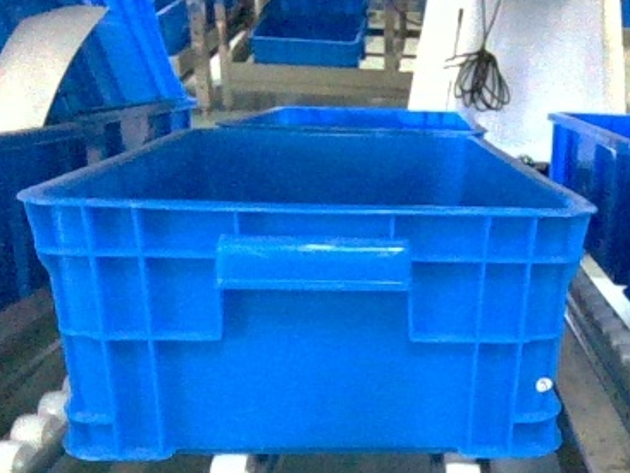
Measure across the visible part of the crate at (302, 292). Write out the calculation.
True size ≈ 29.2 cm
Edges: (54, 293), (565, 291)
Apparent size = √((565 - 54)² + (293 - 291)²) = 511 px
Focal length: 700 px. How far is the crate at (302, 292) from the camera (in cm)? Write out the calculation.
Depth = focal length · true size / apparent size = 700 · 29.2 / 511 = 40.0 cm
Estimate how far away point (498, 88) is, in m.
1.55
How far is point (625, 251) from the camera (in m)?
0.79
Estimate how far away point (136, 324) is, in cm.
39.5
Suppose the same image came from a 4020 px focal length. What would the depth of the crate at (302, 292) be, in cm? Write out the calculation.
Depth = focal length · true size / apparent size = 4020 · 29.2 / 511 = 229.7 cm
